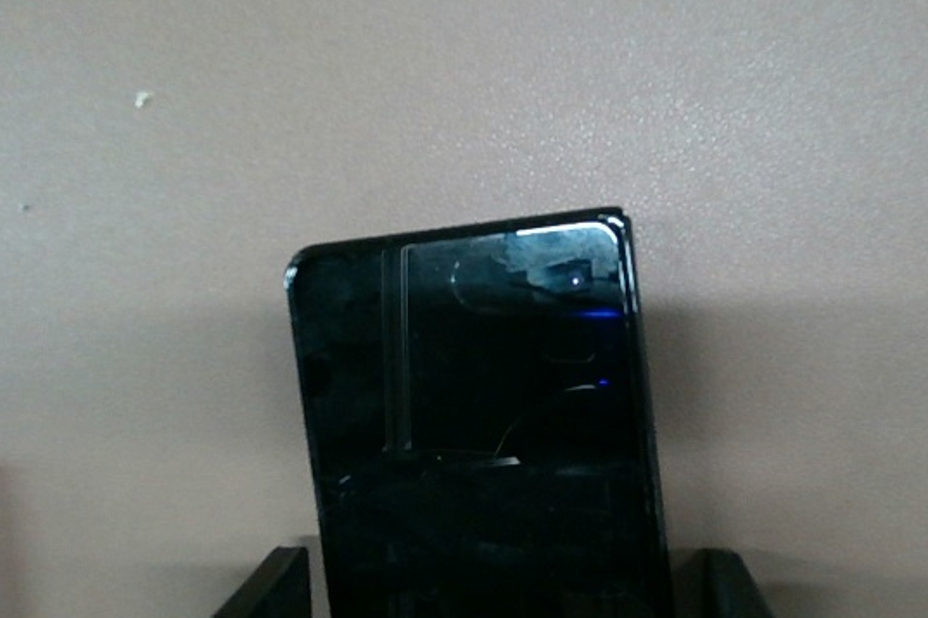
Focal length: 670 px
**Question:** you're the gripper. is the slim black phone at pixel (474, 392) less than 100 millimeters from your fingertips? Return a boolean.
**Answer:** True

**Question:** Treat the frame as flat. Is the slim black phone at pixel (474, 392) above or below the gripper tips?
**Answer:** Above

